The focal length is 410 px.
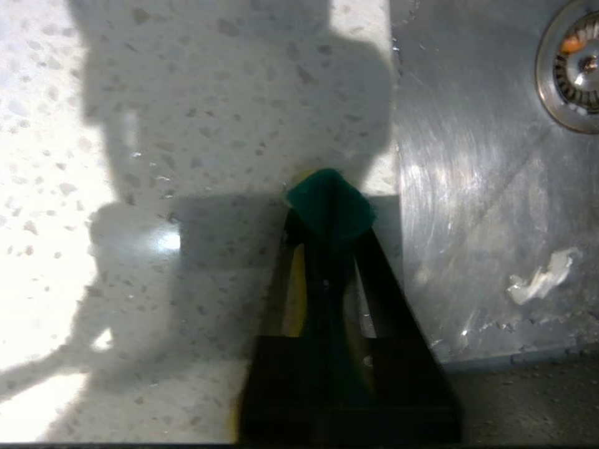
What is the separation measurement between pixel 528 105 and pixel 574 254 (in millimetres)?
156

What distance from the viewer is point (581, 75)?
1.241 feet

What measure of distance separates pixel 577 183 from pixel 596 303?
0.12 meters

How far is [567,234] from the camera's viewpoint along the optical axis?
40.8cm

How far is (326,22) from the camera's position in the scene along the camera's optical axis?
12.3cm

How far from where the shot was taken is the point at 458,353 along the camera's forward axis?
37.4 cm

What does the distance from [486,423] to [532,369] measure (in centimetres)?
8.6

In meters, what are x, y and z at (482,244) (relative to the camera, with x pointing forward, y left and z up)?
(0.399, -0.180, -0.020)

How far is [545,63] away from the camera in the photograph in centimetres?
37.2

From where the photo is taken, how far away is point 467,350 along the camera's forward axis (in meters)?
0.38

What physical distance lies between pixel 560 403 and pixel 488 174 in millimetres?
204

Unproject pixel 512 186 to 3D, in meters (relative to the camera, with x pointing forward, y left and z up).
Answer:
(0.393, -0.206, 0.037)

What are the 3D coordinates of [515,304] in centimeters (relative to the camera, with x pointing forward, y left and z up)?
(38.7, -20.7, -7.7)

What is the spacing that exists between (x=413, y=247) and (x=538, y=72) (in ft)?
0.65

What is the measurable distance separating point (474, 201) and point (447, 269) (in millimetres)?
70

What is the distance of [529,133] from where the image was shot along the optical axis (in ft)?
1.26

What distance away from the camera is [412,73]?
0.36m

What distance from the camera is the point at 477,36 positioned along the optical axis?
1.177 feet
